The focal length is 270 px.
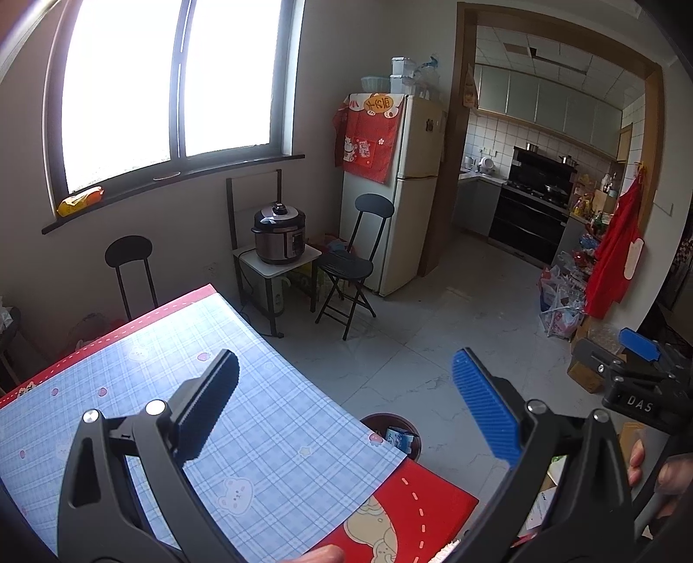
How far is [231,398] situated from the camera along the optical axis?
41.2cm

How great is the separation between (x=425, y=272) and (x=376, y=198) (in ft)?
3.25

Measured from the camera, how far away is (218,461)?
307 mm

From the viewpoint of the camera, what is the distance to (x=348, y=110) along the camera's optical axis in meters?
1.47

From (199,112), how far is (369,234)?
1.31 m

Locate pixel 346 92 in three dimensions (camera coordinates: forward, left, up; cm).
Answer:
(152.4, 0.5, 128.8)

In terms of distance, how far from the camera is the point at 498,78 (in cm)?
219.0

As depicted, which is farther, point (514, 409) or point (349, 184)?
point (349, 184)

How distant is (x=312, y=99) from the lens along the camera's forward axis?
1.40m

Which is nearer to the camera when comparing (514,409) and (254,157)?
(514,409)

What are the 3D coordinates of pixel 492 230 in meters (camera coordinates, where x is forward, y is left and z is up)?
(2.916, -1.802, 0.585)

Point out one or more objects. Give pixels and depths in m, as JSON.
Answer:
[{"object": "bin", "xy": [392, 433], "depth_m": 0.834}, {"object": "desk", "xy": [282, 433], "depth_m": 0.370}]

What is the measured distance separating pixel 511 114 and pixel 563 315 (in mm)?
2430

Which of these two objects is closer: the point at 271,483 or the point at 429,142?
the point at 271,483

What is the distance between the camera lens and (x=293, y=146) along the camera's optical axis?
1.49 m

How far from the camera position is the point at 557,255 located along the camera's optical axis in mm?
2370

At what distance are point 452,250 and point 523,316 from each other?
1.11 m

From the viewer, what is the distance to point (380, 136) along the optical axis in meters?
1.40
